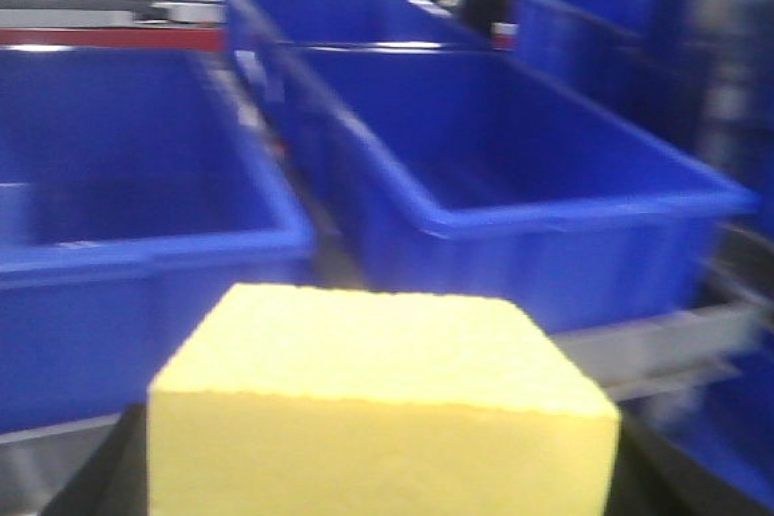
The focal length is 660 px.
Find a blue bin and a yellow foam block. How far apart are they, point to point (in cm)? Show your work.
Blue bin: pixel (473, 177), depth ≈ 99.4 cm
Yellow foam block: pixel (360, 449), depth ≈ 7.8 cm
Difference across the image ≈ 22.3 cm
Depth difference = 99.4 - 7.8 = 91.6 cm
Total distance = sqrt(difference across the image^2 + depth difference^2) = sqrt(22.3^2 + 91.6^2) = 94.3 cm
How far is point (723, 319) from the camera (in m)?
0.677
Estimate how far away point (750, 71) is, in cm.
74.5
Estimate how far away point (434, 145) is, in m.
0.994
